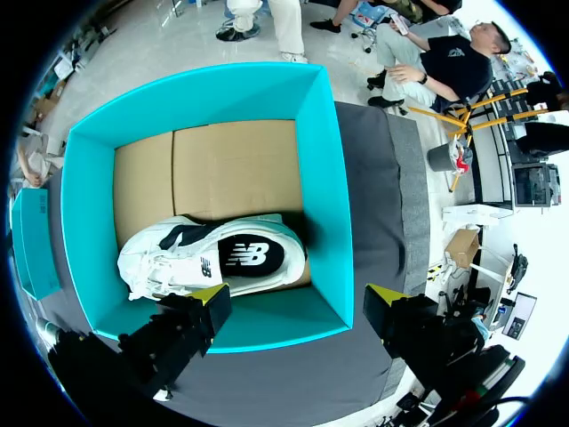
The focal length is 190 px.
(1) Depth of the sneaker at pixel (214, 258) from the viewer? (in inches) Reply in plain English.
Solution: The distance from the camera to the sneaker at pixel (214, 258) is 7.2 inches.
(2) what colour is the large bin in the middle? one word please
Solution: turquoise
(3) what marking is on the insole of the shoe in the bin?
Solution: a white nb logo
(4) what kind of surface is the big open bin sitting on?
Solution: it's sitting on a table covered with a dark grey cloth.
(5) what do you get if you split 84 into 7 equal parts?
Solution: each part is 12.
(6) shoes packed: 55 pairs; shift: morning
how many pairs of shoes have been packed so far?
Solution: 55 pairs
